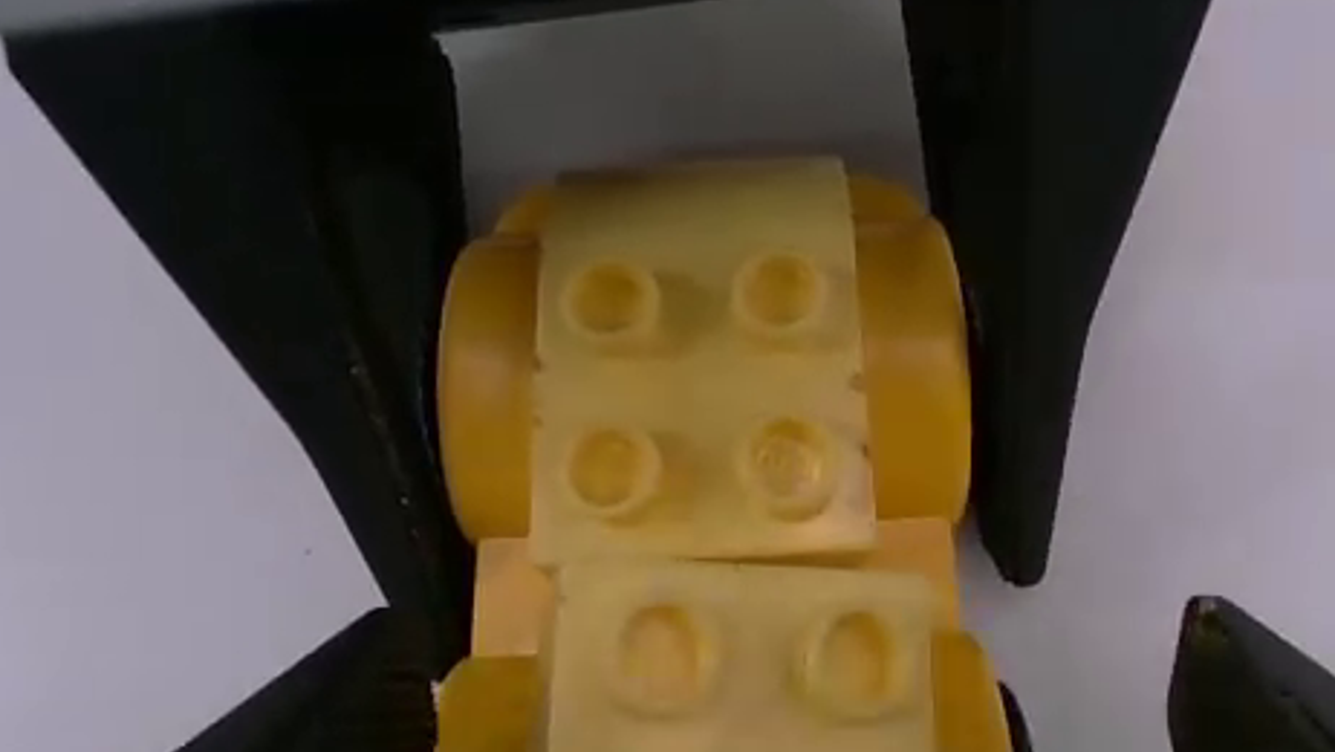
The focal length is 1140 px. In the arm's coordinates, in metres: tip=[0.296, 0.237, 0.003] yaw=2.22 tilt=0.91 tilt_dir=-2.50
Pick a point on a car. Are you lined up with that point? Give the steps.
Car: at (744, 715)
Spot straight below the gripper: (797, 667)
Gap right in the picture ≈ -0.004 m
Gap up in the picture ≈ -0.004 m
Picture right, in the arm's axes = (cos(yaw), sin(yaw)) = (cos(2.22), sin(2.22)) = (-0.605, 0.797)
Picture up, in the arm's axes = (-sin(yaw), cos(yaw)) = (-0.797, -0.605)
Move = gap right × picture right + gap up × picture up = -0.004 × (-0.605, 0.797) + (-0.004) × (-0.797, -0.605) = (0.006, -0.001) m
Target = tip + move = (0.296, 0.237) + (0.006, -0.001) = (0.302, 0.236) m
Length of the move = √(0.006² + (-0.001)²) = 0.006 m
Lined up (within 0.02 m)? 0.006 < 0.02, so yes
